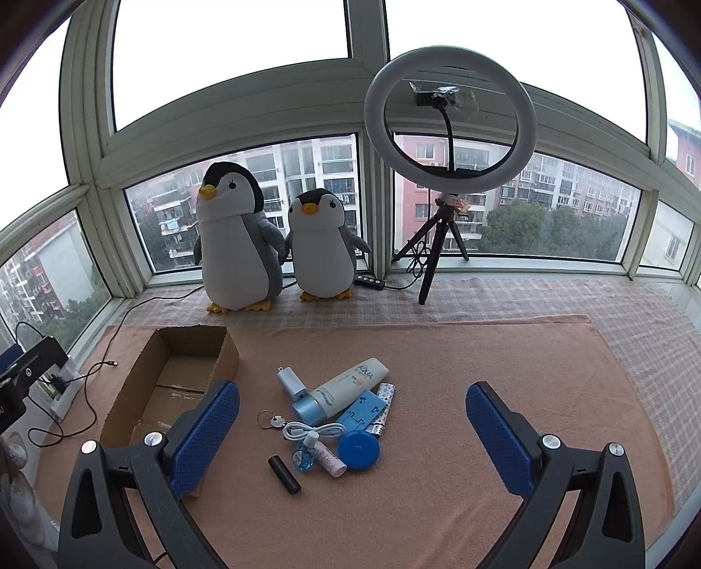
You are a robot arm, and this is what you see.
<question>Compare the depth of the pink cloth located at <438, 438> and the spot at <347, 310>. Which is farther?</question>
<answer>the spot at <347, 310></answer>
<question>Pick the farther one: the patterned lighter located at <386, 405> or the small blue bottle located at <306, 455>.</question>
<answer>the patterned lighter</answer>
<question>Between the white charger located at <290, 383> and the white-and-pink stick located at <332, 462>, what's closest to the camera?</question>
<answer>the white-and-pink stick</answer>
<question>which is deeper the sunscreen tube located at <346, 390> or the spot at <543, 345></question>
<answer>the spot at <543, 345></answer>
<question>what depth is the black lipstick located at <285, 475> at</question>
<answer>26.1 cm</answer>
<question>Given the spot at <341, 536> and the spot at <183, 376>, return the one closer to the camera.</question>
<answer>the spot at <341, 536></answer>
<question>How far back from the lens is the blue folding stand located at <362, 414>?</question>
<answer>32.7 cm</answer>
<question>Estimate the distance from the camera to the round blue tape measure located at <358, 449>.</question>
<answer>28.4 cm</answer>
